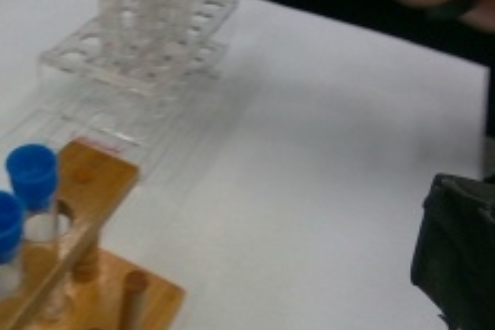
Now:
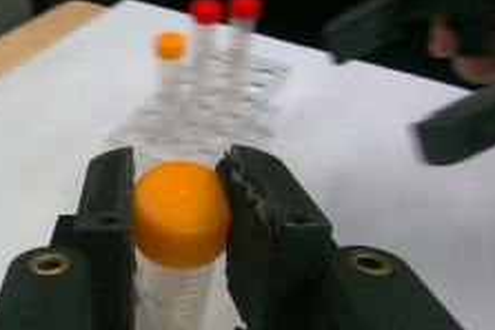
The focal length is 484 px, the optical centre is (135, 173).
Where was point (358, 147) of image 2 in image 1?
[305, 91]
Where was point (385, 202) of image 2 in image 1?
[332, 142]
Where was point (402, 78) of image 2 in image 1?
[348, 30]
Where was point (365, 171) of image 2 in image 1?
[312, 113]
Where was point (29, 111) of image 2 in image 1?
out of view
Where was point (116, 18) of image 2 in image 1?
out of view
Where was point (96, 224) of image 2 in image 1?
on the gripper
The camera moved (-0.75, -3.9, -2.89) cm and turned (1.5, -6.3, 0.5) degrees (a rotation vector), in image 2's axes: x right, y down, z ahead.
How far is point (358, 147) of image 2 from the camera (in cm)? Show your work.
Same point in image 1: (305, 91)
Lens distortion: small
With the camera's turn undone = (305, 91) rotated by (-1.5, 6.3, -0.5) degrees = (366, 99)
Shift in y = 99 − 147 = -48 px
Pixels from centre = 99 − 173 = -74 px
Depth = (focal length × move down − pixels from centre × move ahead) / shift = (484 × (-3.9) − (-74) × (-2.89)) / (-48) = (-1887.6 − 213.86) / (-48) = -2101.46 / (-48) = 43.8 cm
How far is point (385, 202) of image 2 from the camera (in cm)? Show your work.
Same point in image 1: (332, 142)
Lens distortion: small
With the camera's turn undone = (332, 142) rotated by (-1.5, 6.3, -0.5) degrees = (397, 151)
Shift in y = 151 − 202 = -51 px
Pixels from centre = 151 − 173 = -22 px
Depth = (focal length × move down − pixels from centre × move ahead) / shift = (484 × (-3.9) − (-22) × (-2.89)) / (-51) = (-1887.6 − 63.58) / (-51) = -1951.18 / (-51) = 38.3 cm
